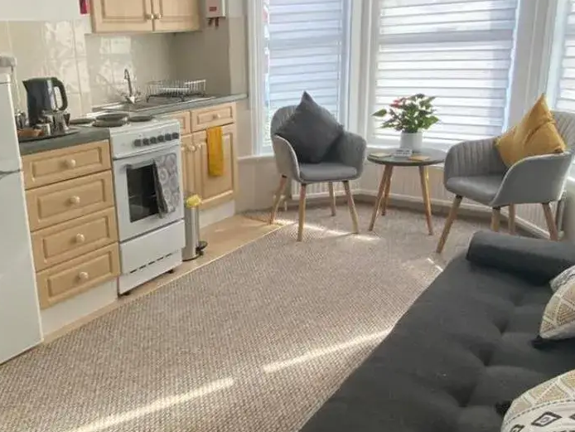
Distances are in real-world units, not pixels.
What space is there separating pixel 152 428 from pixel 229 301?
110cm

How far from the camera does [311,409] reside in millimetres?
2242

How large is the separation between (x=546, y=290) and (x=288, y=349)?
1065mm

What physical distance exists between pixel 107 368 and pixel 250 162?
98.1 inches

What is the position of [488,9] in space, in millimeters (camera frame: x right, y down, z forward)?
(1366, -1470, 4269)

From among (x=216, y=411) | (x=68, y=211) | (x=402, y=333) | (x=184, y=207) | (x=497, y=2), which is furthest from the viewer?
(x=497, y=2)

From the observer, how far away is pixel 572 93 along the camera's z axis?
3.96m

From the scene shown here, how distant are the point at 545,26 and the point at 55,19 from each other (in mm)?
3174

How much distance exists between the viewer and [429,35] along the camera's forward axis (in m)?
4.51

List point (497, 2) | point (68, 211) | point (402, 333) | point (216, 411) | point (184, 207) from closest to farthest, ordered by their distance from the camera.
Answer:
point (402, 333) → point (216, 411) → point (68, 211) → point (184, 207) → point (497, 2)

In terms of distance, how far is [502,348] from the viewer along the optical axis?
6.23 feet

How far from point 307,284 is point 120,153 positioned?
1.31m

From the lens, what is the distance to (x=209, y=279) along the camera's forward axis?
3406mm

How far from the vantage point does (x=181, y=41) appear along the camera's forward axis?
4449 mm

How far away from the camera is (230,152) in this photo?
4340mm

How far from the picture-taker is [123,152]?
297cm

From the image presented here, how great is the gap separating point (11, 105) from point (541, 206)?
10.9 ft

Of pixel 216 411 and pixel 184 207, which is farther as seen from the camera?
pixel 184 207

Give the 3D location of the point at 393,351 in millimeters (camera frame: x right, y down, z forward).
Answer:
(291, 400, 1764)

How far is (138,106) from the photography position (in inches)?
154

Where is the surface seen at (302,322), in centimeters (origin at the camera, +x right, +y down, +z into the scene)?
(5, 53, 290)

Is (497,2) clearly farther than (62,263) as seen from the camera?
Yes
